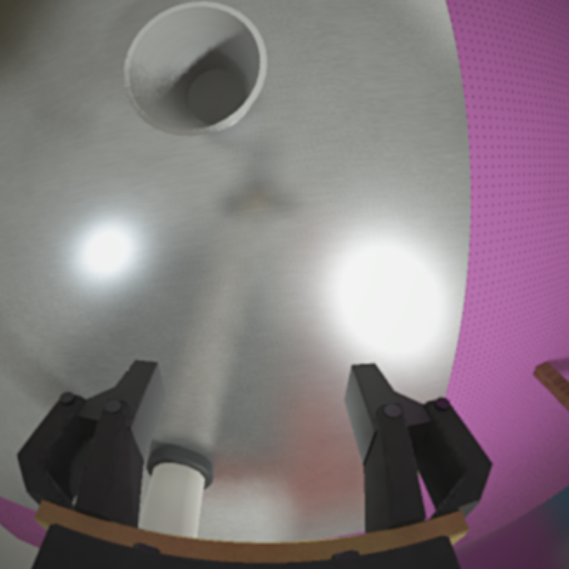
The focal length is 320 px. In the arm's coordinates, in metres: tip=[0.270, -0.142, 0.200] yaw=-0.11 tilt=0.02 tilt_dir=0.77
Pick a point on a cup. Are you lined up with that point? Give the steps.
Cup: at (195, 69)
Spot straight below the gripper: (258, 242)
Offset right in the image ≈ -0.046 m
Offset up in the image ≈ 0.135 m
Image right, in the arm's axes = (cos(yaw), sin(yaw)) = (cos(-0.11), sin(-0.11)) = (0.994, -0.110)
Image up, in the arm's axes = (-sin(yaw), cos(yaw)) = (0.110, 0.994)
Move = offset right × image right + offset up × image up = -0.046 × (0.994, -0.110) + 0.135 × (0.110, 0.994) = (-0.031, 0.139) m
Target = tip + move = (0.270, -0.142) + (-0.031, 0.139) = (0.239, -0.003) m
Length of the move = √((-0.031)² + 0.139²) = 0.142 m
Lined up (within 0.02 m)? 0.142 ≥ 0.02, so no
